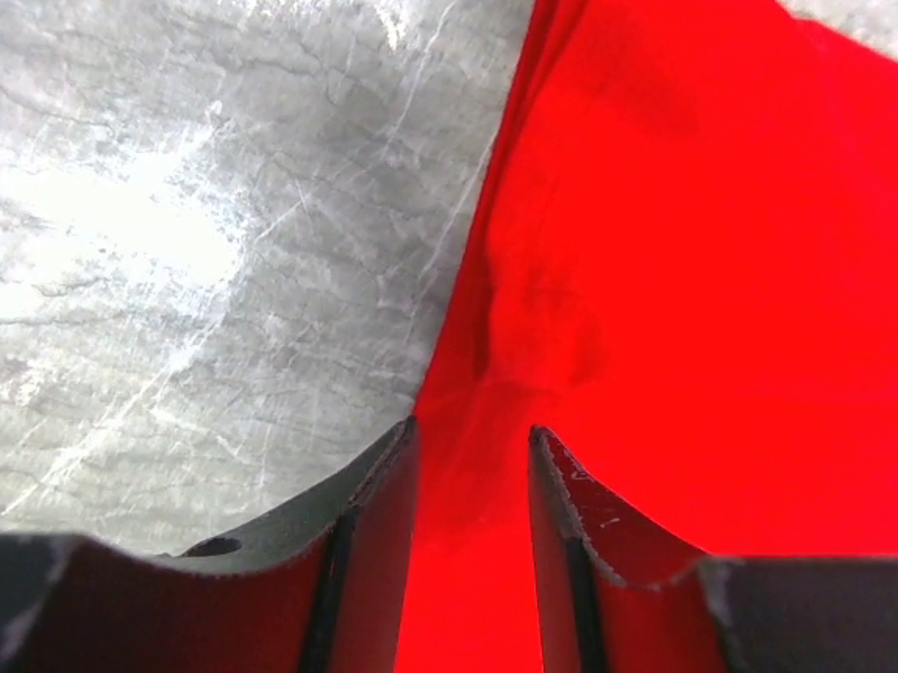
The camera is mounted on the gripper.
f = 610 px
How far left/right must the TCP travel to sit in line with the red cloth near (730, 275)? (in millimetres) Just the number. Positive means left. -76
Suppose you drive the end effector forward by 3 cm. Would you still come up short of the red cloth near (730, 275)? Yes
